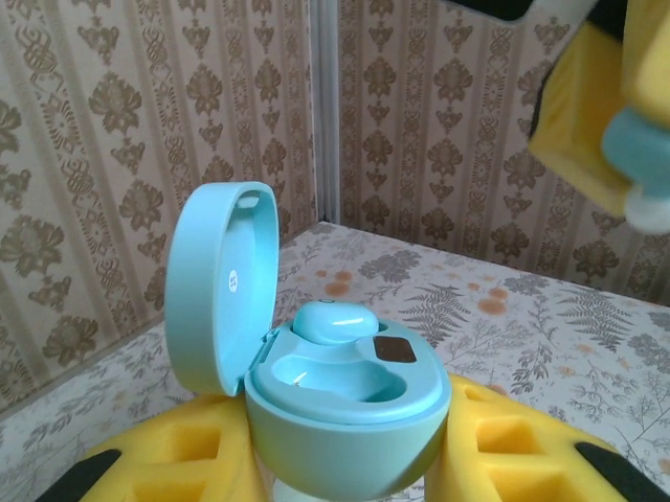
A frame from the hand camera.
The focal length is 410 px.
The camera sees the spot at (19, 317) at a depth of 46.6 centimetres.
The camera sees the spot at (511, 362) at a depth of 50.6 centimetres.
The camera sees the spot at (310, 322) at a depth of 9.4 centimetres.
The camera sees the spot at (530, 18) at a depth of 60.3 centimetres.
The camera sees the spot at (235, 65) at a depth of 64.0 centimetres.
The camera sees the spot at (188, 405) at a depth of 7.3 centimetres.
